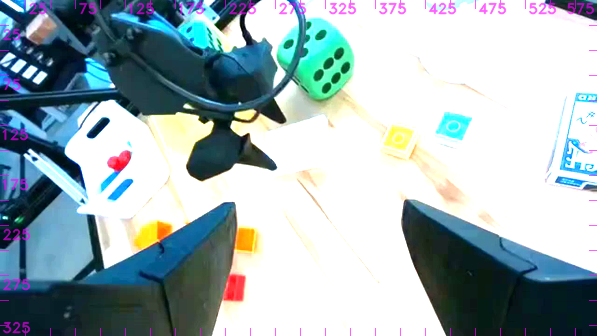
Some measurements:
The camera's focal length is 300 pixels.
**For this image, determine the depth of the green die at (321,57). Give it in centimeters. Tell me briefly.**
Around 38.0 centimetres.

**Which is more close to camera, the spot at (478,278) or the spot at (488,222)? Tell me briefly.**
Looks like the spot at (478,278).

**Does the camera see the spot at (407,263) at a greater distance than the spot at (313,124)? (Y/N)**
N

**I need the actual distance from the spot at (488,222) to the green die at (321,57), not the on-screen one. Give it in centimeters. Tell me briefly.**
Just about 26.1 centimetres.

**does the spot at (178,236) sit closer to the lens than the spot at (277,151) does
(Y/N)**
Y

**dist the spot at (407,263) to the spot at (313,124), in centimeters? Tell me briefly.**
Roughly 20.6 centimetres in a straight line.

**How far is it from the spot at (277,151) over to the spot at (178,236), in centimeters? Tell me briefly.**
34.7 centimetres or so.

